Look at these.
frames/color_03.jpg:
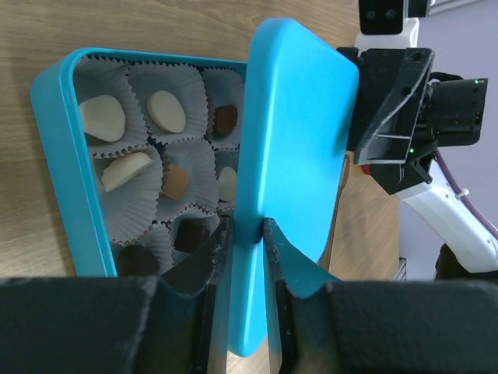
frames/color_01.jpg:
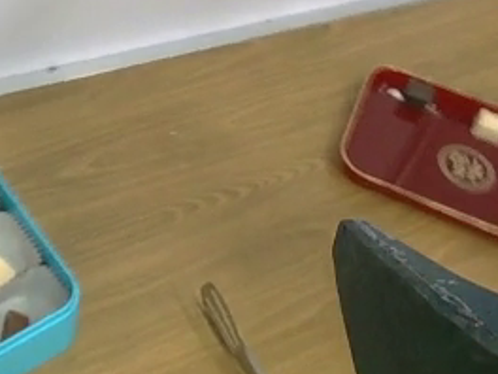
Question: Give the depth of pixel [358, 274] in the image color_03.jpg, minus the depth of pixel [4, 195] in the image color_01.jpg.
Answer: 4.4 inches

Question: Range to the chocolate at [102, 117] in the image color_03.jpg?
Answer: 8.0 inches

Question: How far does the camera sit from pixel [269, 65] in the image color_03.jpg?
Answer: 5.0 inches

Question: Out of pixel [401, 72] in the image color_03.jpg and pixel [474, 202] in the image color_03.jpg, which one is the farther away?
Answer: pixel [474, 202] in the image color_03.jpg

